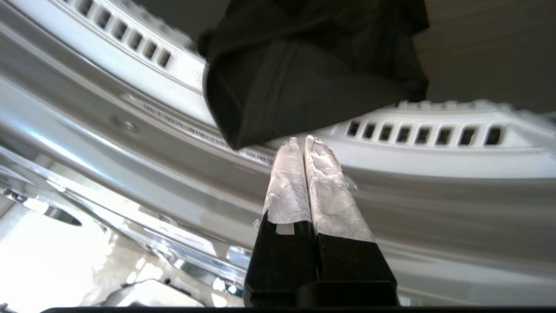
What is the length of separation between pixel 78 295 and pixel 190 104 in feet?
5.172

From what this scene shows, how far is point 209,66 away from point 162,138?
62mm

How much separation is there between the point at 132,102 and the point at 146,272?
1399 millimetres

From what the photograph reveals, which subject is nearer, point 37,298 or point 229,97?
point 229,97

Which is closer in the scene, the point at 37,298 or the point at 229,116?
the point at 229,116

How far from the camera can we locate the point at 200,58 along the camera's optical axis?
0.579 feet

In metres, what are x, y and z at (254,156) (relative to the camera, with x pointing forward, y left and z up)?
(0.186, 0.017, 0.000)

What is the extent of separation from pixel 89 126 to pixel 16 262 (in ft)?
5.202

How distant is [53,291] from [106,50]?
159.5cm

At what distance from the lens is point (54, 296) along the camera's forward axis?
126.7 cm

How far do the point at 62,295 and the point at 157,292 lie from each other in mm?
427

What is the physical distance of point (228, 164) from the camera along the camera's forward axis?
0.651 ft

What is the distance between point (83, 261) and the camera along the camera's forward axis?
1.338 metres

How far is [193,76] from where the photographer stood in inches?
6.81

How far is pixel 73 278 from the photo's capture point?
1.318 metres

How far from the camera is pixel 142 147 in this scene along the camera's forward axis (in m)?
0.208

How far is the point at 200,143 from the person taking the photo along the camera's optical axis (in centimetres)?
18.9

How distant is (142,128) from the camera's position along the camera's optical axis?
0.193 meters

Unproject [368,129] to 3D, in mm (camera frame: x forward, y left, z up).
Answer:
(169, -53, 16)

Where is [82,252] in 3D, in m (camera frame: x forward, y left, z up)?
(1.348, 0.950, -0.464)
